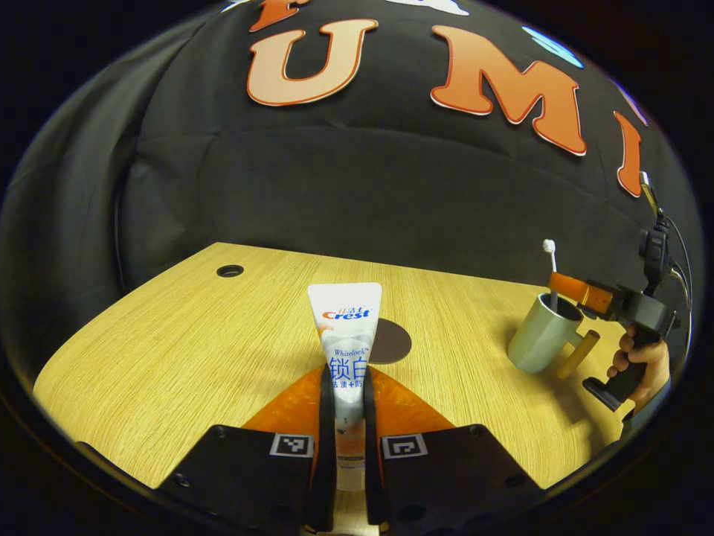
How far does the cup at (542,332) sit from the toothpaste at (346,339) in mm? No need to be exact. Answer in JSON. Answer: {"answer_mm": 258}
Please tell me the depth of the toothpaste at (346,339) as seen from the camera. (in mm) No need to be exact. Answer in JSON. Answer: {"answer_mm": 114}
How far would I have to move to get from point (167,169) to the desktop at (184,351) in a straight line in mm? No need to be exact. Answer in JSON. Answer: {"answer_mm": 517}
For the coaster at (391,340) and the desktop at (184,351), how much farther from the camera is the first in mm? No need to be exact. Answer in JSON. Answer: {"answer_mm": 83}
Point (152,318) is how far from the coaster at (391,340) in mm? No need to be exact. Answer in JSON. Answer: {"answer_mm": 354}
Is it the case that point (167,169) lies farther from the camera than the cup at (542,332)? Answer in JSON. Answer: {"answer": true}
Distance from camera to point (312,400): does it exceed 62 mm? Answer in JSON. Answer: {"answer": true}
